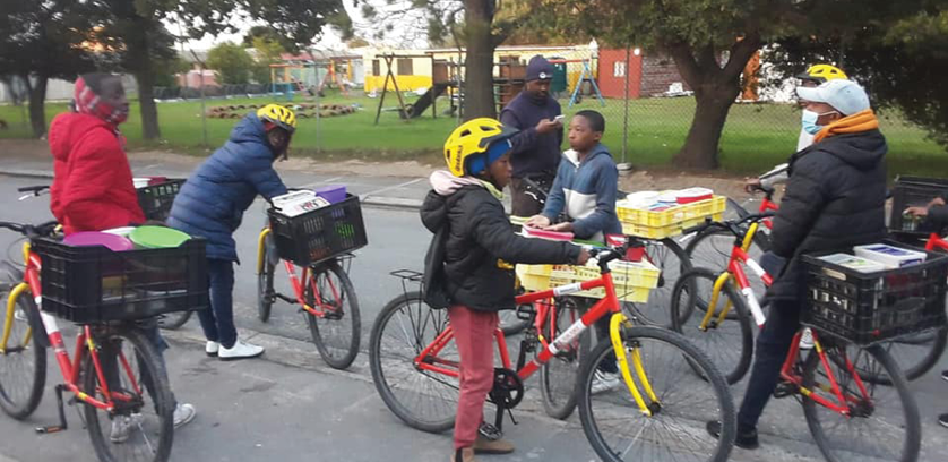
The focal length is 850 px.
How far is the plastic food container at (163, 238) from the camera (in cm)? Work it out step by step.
Endpoints: (128, 236), (191, 237)
Actual span ≈ 29.7 cm
Span in pixels = √((191 − 128)² + (237 − 236)²) = 63 px
Distance = focal length × actual span / span in pixels = 850 × 29.7 / 63 = 400.7 cm
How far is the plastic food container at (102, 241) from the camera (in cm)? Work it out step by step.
Endpoints: (64, 237), (133, 245)
Actual span ≈ 32.1 cm
Span in pixels = √((133 − 64)² + (245 − 237)²) = 69 px
Distance = focal length × actual span / span in pixels = 850 × 32.1 / 69 = 395.4 cm
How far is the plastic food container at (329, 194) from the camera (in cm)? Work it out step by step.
Endpoints: (316, 195), (346, 189)
Actual span ≈ 20.5 cm
Span in pixels = √((346 − 316)² + (195 − 189)²) = 31 px
Distance = focal length × actual span / span in pixels = 850 × 20.5 / 31 = 562.1 cm
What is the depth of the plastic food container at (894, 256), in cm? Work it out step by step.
Endpoints: (853, 248), (920, 262)
Actual span ≈ 30.6 cm
Span in pixels = √((920 − 853)² + (262 − 248)²) = 68 px
Distance = focal length × actual span / span in pixels = 850 × 30.6 / 68 = 382.5 cm
